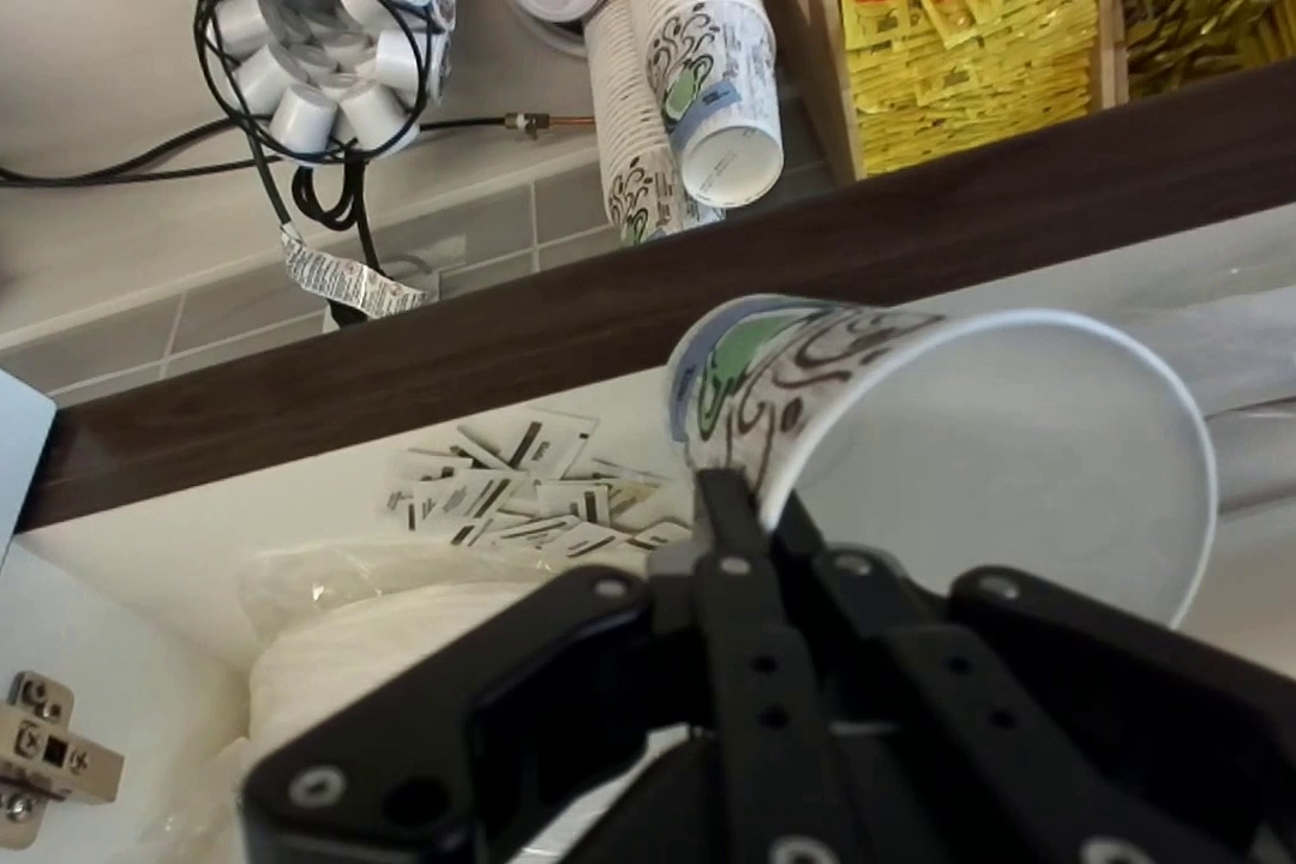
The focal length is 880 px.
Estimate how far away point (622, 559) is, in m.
0.35
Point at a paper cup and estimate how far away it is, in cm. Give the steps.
Location: (708, 46)
Edges: (662, 108), (778, 98)
Apparent size = √((778 - 662)² + (108 - 98)²) = 116 px
Actual size ≈ 6.9 cm
Depth = focal length · actual size / apparent size = 880 · 6.9 / 116 = 52.3 cm
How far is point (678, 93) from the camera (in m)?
0.53
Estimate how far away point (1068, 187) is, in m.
0.27
